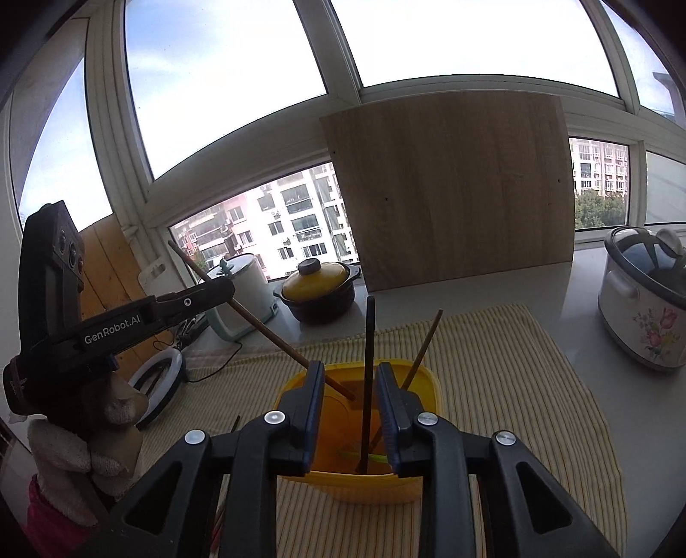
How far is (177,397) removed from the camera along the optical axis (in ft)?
1.51

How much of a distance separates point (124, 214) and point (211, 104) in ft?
1.45

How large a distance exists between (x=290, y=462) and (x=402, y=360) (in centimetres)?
18.2

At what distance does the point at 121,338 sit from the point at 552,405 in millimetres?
426

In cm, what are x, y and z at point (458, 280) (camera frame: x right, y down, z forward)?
(26.5, -4.0, 56.7)

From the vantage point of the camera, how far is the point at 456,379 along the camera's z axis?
34.5 cm

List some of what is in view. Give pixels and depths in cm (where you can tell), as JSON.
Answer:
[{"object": "ring light", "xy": [159, 378]}, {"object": "black chopstick", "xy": [369, 378]}, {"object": "yellow container", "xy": [425, 386], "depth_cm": 21.3}]

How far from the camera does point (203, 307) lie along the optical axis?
0.15 meters

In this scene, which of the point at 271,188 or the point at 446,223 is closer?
the point at 446,223

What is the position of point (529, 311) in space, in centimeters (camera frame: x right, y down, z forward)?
(34.5, 2.7, 40.1)

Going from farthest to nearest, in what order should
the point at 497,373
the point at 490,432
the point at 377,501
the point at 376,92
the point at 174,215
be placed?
the point at 174,215
the point at 376,92
the point at 497,373
the point at 490,432
the point at 377,501

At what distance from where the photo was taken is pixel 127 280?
571mm

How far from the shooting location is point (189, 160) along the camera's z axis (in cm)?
54.8

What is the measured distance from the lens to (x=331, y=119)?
449 millimetres

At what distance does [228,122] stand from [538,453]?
0.87m

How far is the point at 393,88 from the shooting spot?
44.7 centimetres

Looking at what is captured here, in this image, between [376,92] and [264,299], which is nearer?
[376,92]

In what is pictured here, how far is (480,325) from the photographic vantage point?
416mm
